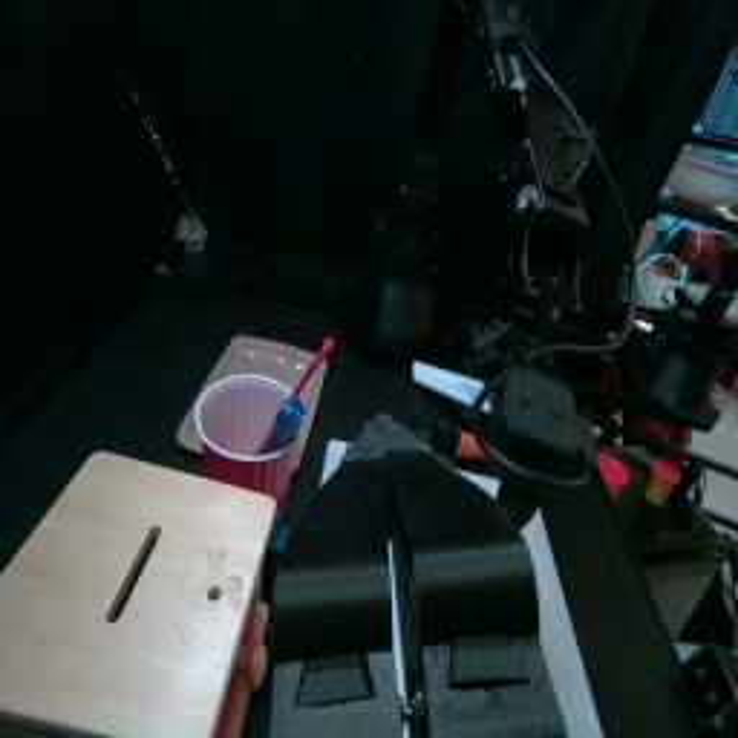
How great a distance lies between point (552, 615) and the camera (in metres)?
0.071

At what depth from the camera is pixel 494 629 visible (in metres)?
0.072
